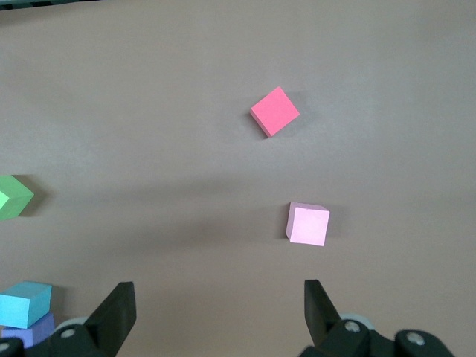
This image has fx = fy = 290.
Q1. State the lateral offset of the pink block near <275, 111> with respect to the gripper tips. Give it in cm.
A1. right: 7.4 cm

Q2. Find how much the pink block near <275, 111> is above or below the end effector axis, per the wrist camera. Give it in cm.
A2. up: 13.6 cm

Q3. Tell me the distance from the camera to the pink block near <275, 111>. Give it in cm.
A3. 48.1 cm

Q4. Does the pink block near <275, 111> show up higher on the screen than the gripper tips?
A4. yes

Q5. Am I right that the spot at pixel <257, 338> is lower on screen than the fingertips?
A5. yes

